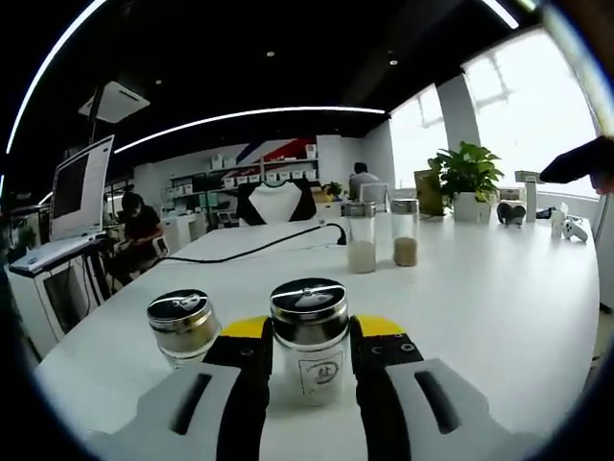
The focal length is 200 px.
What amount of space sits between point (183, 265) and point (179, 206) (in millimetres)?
5311

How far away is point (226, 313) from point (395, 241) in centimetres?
30.8

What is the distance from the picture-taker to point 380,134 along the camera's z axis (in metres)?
4.298

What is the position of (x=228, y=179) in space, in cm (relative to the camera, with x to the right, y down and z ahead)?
(-219.8, -127.5, 481.6)

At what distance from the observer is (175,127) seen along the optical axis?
3.088 m

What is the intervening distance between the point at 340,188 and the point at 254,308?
3.135 m

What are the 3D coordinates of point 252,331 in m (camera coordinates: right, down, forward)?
(-0.030, 0.051, 0.086)

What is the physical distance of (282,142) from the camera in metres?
4.949

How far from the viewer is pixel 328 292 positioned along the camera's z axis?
107 mm

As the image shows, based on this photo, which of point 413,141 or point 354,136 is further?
point 354,136

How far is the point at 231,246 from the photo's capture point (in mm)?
618

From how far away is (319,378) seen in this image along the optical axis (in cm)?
9.6

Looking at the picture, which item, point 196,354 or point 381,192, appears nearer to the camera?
point 196,354

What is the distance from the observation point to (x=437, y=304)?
0.208 metres

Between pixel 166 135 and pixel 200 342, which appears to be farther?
pixel 166 135

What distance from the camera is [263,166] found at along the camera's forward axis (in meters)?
4.808

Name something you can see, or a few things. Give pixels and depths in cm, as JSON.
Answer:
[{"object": "seasoning bottle", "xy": [310, 338], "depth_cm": 9.3}, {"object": "white table", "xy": [480, 298], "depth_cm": 19.1}]

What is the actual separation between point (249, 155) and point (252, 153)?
9.1 centimetres
